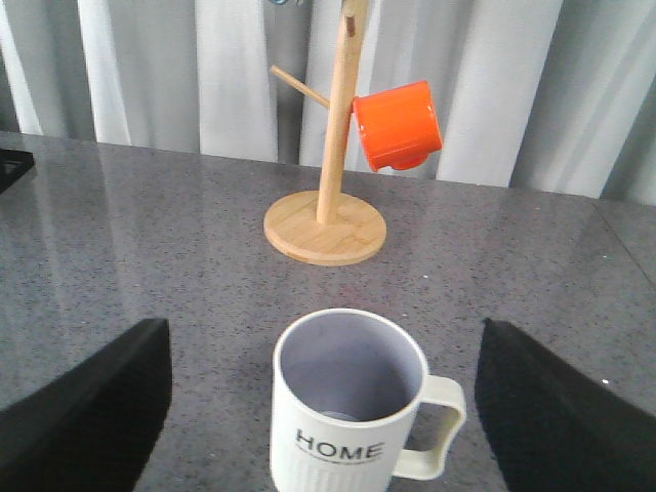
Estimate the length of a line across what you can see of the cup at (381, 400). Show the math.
Actual size: about 10.3 cm
Edges: (273, 400), (463, 400)
Size in the image = 463 - 273 = 190 px
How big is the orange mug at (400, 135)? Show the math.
Actual size: about 7.6 cm
Edges: (389, 90), (408, 168)
Size in the image = sqrt((408 - 389)^2 + (168 - 90)^2) = 80 px
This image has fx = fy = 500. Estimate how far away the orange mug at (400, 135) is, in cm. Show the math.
Depth = focal length * actual size / size in the image = 500 * 7.6 / 80 = 47.5 cm
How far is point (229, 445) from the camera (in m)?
0.330
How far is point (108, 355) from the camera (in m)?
0.098
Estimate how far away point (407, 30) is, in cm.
56.5
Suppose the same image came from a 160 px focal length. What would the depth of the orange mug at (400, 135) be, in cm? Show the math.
Depth = focal length * actual size / size in the image = 160 * 7.6 / 80 = 15.2 cm
